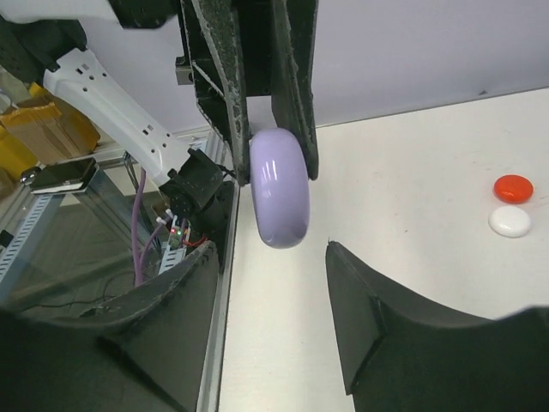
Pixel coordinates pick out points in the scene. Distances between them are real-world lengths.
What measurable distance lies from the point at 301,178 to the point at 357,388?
0.069 meters

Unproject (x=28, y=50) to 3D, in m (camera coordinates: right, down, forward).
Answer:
(-0.280, -0.179, 0.375)

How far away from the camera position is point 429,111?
26.36 inches

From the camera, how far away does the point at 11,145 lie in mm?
2129

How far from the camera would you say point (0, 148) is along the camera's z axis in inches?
84.03

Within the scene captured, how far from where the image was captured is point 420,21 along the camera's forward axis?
0.628 metres

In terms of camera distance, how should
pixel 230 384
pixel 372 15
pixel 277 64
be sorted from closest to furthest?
pixel 277 64, pixel 230 384, pixel 372 15

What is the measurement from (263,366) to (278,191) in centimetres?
36.7

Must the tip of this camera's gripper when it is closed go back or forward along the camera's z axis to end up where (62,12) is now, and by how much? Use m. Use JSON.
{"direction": "forward", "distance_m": 0.165}

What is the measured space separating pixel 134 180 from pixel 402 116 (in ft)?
2.006

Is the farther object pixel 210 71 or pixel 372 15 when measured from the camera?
pixel 372 15

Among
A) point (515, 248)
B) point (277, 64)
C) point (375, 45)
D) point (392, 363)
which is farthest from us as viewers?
point (375, 45)

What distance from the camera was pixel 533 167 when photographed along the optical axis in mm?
525

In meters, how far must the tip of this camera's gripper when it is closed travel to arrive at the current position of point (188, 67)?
0.111

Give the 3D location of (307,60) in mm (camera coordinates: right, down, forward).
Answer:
(13, -61, 138)

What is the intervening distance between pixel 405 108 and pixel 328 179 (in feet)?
1.049

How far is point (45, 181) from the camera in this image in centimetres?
78.7

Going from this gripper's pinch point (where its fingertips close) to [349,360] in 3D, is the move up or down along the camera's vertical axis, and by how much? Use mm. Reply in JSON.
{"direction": "down", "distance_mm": 30}

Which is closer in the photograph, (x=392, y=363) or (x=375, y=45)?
(x=392, y=363)

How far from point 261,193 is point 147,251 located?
52.7 cm

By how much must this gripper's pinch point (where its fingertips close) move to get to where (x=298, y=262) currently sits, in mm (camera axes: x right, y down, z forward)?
(35, 64, 359)

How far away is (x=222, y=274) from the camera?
524 mm

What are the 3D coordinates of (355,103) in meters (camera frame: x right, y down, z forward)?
(0.183, -0.241, 0.766)

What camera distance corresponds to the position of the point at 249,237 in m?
0.560

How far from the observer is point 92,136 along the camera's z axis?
855 mm

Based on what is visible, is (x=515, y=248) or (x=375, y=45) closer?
(x=515, y=248)

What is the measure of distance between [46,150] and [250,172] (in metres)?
0.908
